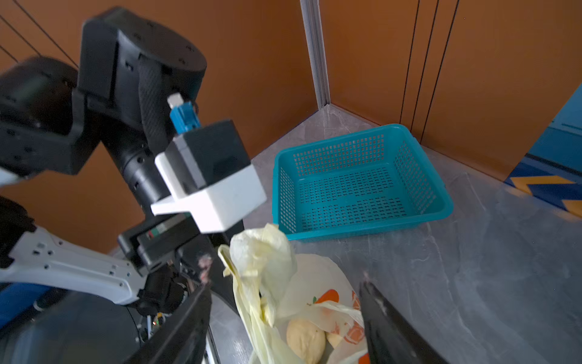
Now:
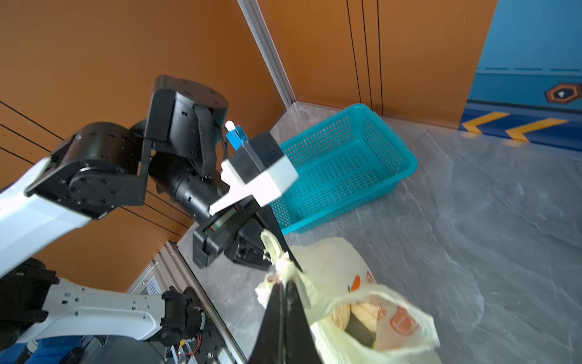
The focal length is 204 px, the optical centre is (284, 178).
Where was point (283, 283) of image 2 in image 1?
moved
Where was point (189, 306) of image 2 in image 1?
[174, 280]
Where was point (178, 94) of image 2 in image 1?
moved
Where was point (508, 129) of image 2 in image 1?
[566, 199]
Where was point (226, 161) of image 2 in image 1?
moved
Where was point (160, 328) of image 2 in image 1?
[137, 298]
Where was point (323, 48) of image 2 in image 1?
[375, 56]
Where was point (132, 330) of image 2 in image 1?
[108, 293]
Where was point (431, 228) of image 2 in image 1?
[447, 283]
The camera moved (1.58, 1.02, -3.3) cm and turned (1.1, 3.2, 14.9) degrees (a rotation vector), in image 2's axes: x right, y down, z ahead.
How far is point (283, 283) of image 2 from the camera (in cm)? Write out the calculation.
Same point in image 1: it moved, so can't triangulate
Estimated depth ≈ 7.9 cm
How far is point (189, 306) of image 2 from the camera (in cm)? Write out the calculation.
Same point in image 1: (174, 280)
Lens distortion: small, but non-square pixels can throw off triangulation
Estimated depth ≈ 55.5 cm
